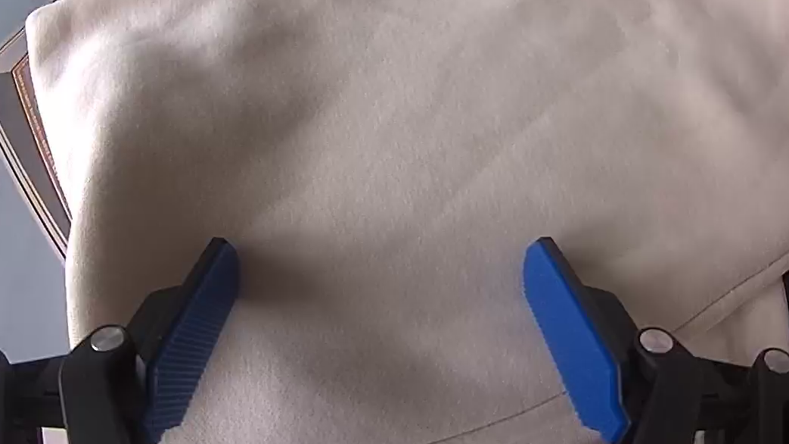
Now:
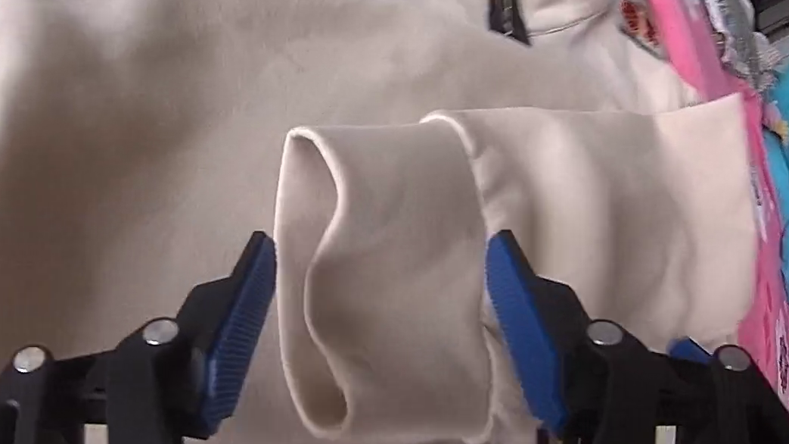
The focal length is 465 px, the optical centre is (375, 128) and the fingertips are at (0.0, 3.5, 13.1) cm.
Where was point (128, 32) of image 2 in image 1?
[221, 39]
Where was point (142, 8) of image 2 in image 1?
[231, 16]
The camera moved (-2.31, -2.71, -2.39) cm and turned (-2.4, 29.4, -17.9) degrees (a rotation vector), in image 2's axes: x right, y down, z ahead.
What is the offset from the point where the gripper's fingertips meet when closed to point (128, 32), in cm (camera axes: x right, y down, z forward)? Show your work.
In image 1: (221, 39)
Lens distortion: too large to triangulate
Depth by eye ≈ 12.3 cm
Right of the camera ≈ -7.4 cm
Down from the camera ≈ -2.9 cm
Offset = (right, down, depth) - fingertips = (-7.4, -2.9, 12.3) - (0.0, 3.5, 13.1) = (-7.4, -6.4, -0.8) cm
Would closing now pinch that exact spot? no
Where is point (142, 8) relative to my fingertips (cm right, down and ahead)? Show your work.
In image 1: (231, 16)
Lens distortion: too large to triangulate
Depth by eye ≈ 12.7 cm
Right of the camera ≈ -7.2 cm
Down from the camera ≈ -3.7 cm
Offset = (right, down, depth) - fingertips = (-7.2, -3.7, 12.7) - (0.0, 3.5, 13.1) = (-7.2, -7.2, -0.4) cm
Would closing now pinch that exact spot? no
